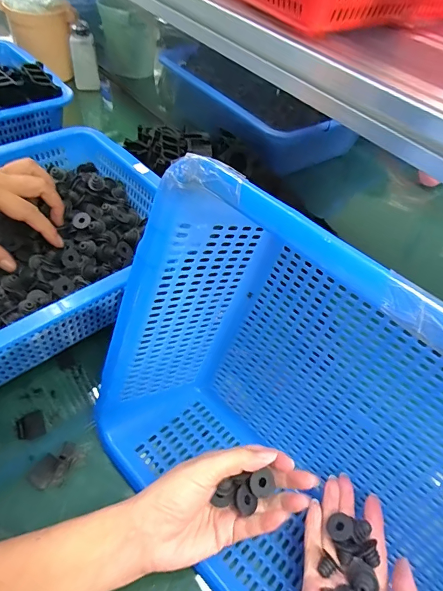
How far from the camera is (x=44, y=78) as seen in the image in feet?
2.067

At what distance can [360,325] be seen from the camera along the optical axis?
0.316 meters

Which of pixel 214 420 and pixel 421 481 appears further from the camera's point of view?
pixel 214 420

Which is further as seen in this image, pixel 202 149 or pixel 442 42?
pixel 202 149

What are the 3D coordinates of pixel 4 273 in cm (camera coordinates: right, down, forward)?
(-25.3, -2.6, 45.3)

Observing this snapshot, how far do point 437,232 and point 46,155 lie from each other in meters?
2.588

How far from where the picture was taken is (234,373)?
418mm

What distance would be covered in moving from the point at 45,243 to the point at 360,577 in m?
0.453

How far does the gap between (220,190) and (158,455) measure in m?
0.282

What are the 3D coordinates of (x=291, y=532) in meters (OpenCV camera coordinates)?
(0.065, 0.221, 0.362)

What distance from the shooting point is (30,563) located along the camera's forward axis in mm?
270

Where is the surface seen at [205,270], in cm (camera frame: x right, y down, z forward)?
(-1.4, -2.2, 33.3)

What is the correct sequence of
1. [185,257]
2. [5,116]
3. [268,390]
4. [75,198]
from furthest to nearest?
[5,116] → [75,198] → [268,390] → [185,257]

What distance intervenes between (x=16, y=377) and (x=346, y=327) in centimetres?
35.5

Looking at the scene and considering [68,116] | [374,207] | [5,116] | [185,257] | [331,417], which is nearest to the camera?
[185,257]

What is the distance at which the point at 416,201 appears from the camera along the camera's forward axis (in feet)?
7.930

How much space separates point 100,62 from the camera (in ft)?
3.343

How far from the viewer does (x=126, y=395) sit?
383 millimetres

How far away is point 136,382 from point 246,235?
17.9 centimetres

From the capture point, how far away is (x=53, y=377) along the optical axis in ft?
1.481

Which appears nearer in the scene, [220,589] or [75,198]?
[220,589]

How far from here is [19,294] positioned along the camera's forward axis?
0.441 meters

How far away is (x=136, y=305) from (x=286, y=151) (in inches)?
19.68
